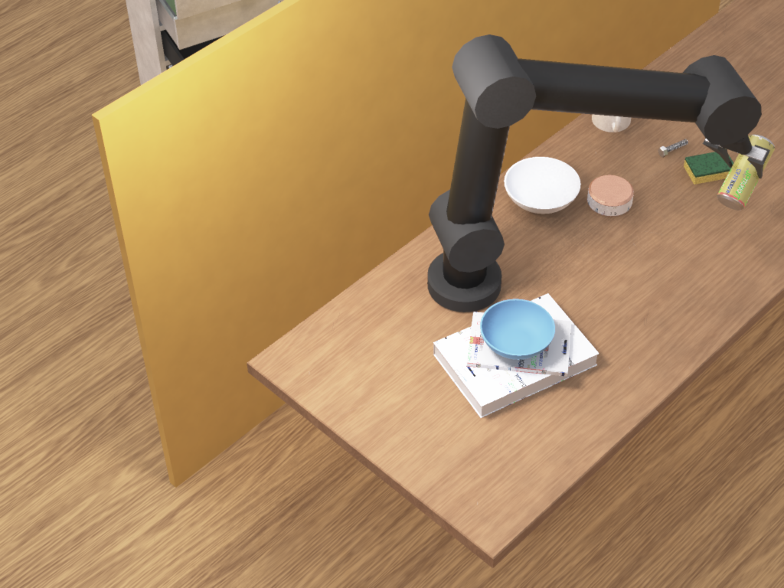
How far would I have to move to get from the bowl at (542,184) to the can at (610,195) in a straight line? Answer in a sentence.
distance from the bowl at (542,184) to the can at (610,195) is roughly 0.14 m
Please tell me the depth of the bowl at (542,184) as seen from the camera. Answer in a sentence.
The distance from the camera to the bowl at (542,184) is 2.81 m.
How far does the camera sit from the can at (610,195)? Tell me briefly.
The can at (610,195) is at a depth of 2.75 m.
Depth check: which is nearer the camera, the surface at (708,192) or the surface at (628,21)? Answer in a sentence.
Of the surface at (708,192) and the surface at (628,21), the camera is closer to the surface at (708,192).
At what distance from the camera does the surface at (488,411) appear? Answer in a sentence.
From the viewpoint of this photo, the surface at (488,411) is 2.44 m away.
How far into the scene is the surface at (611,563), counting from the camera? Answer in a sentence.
The estimated depth of the surface at (611,563) from the camera is 3.02 m.
